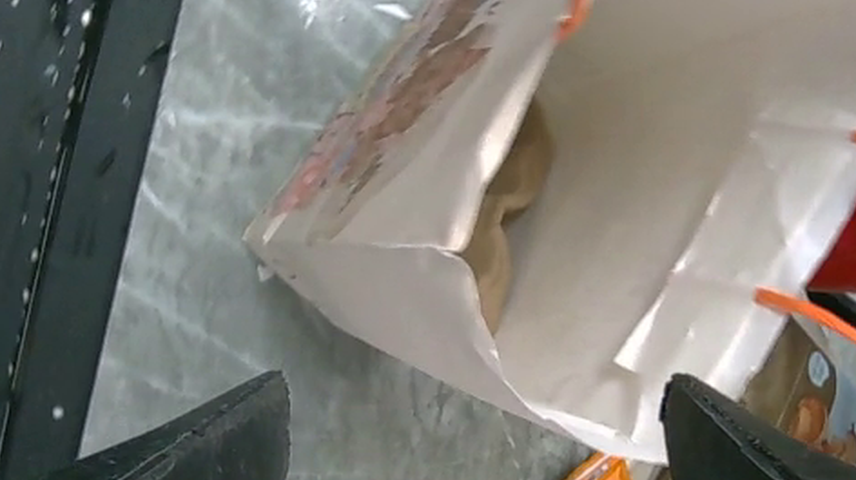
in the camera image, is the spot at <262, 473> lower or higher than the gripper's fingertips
lower

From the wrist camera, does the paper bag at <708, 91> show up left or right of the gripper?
right

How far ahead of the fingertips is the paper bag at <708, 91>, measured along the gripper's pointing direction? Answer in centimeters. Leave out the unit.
20.5

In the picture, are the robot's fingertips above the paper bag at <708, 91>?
no

